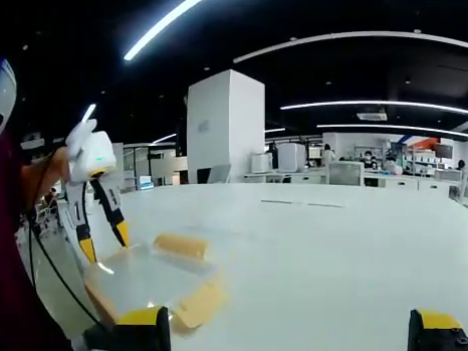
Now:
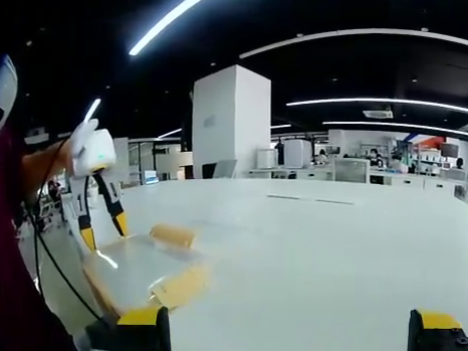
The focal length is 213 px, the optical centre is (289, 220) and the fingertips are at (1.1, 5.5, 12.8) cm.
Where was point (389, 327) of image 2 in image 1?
[387, 329]
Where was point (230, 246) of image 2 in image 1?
[228, 253]
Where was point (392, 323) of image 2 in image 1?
[390, 325]
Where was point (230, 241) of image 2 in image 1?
[228, 248]
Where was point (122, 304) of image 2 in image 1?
[123, 312]
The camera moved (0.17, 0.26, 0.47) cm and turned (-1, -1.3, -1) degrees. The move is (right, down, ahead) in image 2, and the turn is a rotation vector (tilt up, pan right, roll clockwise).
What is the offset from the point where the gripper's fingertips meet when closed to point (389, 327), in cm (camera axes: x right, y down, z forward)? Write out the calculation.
In image 1: (387, 329)
Lens distortion: too large to triangulate
Depth by eye ≈ 14.1 cm
Right of the camera ≈ 7.9 cm
Down from the camera ≈ 8.5 cm
From the fingertips = (right, down, depth) − fingertips = (7.9, 8.5, 14.1) − (1.1, 5.5, 12.8) = (6.8, 3.0, 1.3) cm
Would the fingertips close on that exact spot? no
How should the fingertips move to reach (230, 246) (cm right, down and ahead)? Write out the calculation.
In image 1: (228, 253)
Lens distortion: small
Without the rotation = (228, 253) rotated by (1, 1.3, 1) degrees = (233, 248)
Parallax in x = 233 − 230 = 3 px, too small to triangulate
Depth by eye ≈ 31.0 cm
Right of the camera ≈ -8.9 cm
Down from the camera ≈ 3.9 cm
From the fingertips = (right, down, depth) − fingertips = (-8.9, 3.9, 31.0) − (1.1, 5.5, 12.8) = (-10.0, -1.6, 18.2) cm
Would the fingertips close on that exact spot? no
